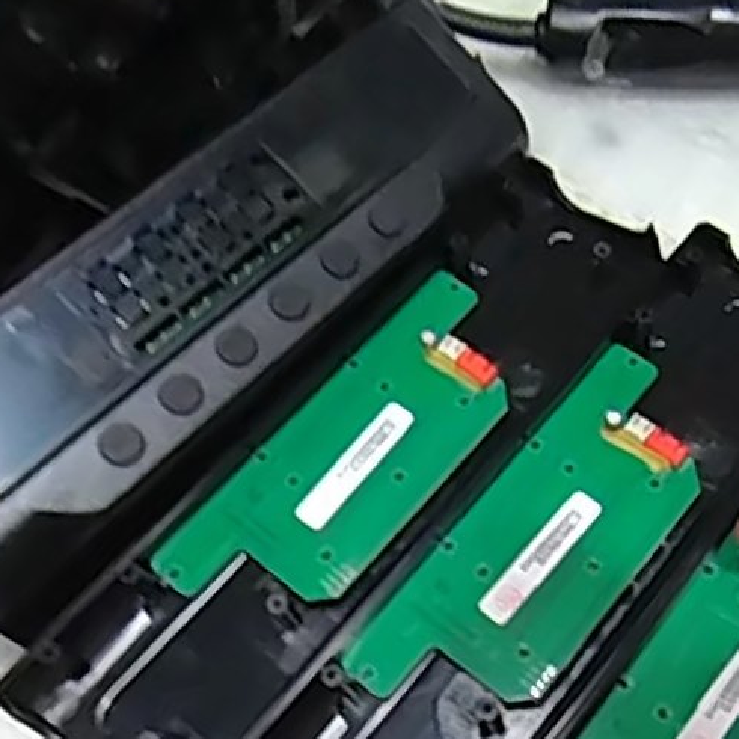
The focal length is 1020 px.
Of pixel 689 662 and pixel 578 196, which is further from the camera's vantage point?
pixel 578 196

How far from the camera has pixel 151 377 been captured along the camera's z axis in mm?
317

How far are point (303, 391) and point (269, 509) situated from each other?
0.04 m

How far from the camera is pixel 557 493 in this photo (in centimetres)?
32.1

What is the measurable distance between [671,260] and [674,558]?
112 millimetres

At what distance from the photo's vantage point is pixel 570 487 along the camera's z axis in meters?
0.32

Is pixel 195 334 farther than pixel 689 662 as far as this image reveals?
Yes

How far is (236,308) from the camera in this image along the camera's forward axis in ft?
1.08

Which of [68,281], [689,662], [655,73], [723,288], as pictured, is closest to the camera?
[689,662]

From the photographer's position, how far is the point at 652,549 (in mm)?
306

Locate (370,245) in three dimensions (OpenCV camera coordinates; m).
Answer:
(0.001, -0.041, 0.342)

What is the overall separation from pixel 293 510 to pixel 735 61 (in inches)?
9.34

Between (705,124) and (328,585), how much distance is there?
23.0 centimetres

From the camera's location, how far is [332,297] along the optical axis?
1.103ft

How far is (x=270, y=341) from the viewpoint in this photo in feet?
1.07

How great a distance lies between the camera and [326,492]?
0.34 meters

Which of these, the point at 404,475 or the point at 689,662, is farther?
the point at 404,475

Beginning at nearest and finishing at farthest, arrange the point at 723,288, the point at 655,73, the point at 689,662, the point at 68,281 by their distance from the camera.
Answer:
the point at 689,662, the point at 68,281, the point at 723,288, the point at 655,73

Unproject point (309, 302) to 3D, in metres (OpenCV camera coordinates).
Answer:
(-0.017, -0.021, 0.334)

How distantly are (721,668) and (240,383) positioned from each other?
0.17m

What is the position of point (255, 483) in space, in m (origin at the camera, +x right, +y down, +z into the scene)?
(-0.035, 0.037, 0.342)

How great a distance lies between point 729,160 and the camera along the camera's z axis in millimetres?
383

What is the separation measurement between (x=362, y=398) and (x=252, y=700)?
0.10 meters
